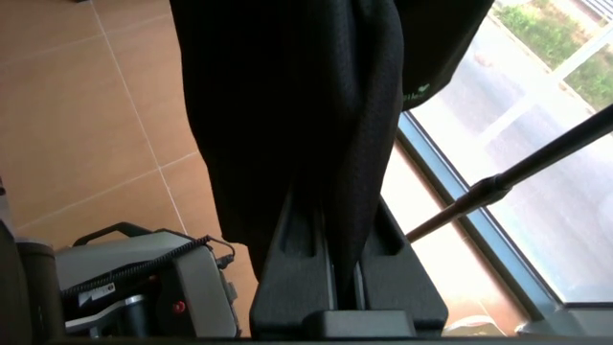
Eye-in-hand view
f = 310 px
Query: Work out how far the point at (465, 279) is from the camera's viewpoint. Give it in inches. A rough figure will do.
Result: about 45 in
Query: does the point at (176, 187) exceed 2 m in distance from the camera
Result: no
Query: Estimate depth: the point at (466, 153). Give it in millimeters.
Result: about 1266 mm
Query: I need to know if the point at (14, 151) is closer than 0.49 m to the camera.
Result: no
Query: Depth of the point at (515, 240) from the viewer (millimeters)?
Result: about 1151 mm
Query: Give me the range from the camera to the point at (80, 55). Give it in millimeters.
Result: about 1356 mm
